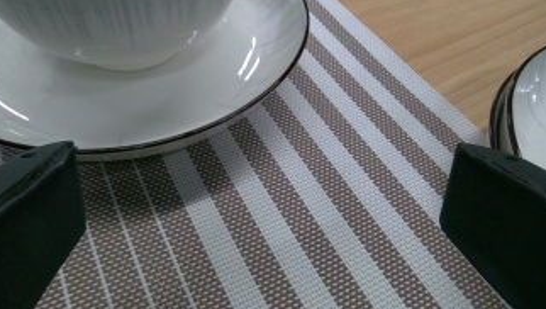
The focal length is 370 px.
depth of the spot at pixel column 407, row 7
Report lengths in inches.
It's 10.1in away.

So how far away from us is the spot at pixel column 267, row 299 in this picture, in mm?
Looks like 129mm.

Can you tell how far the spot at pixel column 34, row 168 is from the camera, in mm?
Somewhere near 69mm.

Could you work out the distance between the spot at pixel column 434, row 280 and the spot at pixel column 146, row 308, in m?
Looks like 0.106m.

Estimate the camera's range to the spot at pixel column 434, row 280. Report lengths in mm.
Depth: 143mm.

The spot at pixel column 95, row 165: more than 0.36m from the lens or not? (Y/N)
N.

